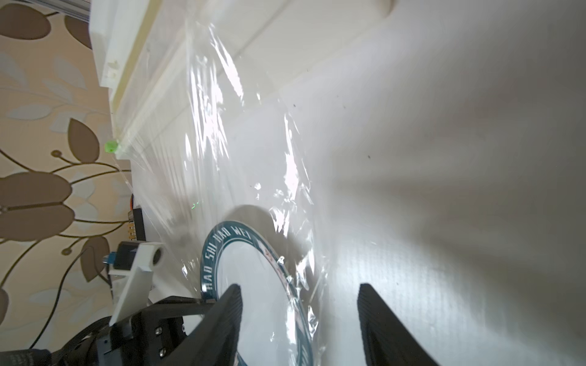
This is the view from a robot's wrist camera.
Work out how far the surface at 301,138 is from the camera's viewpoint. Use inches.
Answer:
5.9 inches
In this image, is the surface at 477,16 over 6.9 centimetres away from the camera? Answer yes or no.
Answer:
Yes
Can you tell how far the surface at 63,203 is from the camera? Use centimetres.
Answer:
52.9 centimetres
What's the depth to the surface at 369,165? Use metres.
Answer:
0.123 metres
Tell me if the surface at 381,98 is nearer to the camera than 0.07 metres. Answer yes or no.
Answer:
No
